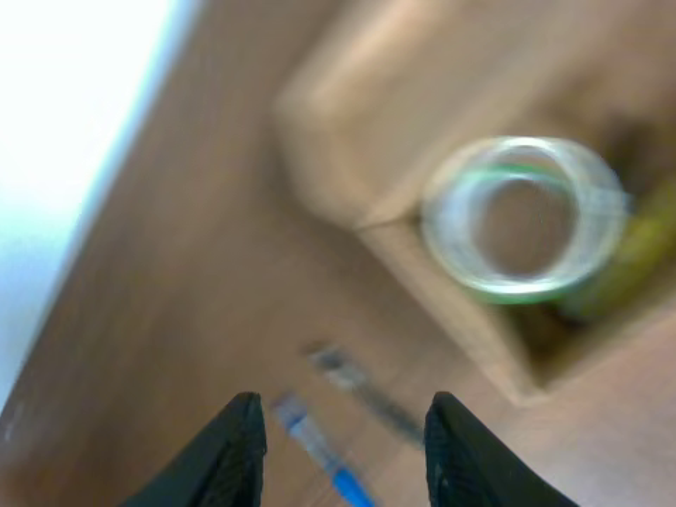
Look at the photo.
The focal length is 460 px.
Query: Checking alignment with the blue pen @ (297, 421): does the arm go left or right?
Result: Left.
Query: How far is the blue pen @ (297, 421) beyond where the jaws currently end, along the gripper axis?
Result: 24.4 cm.
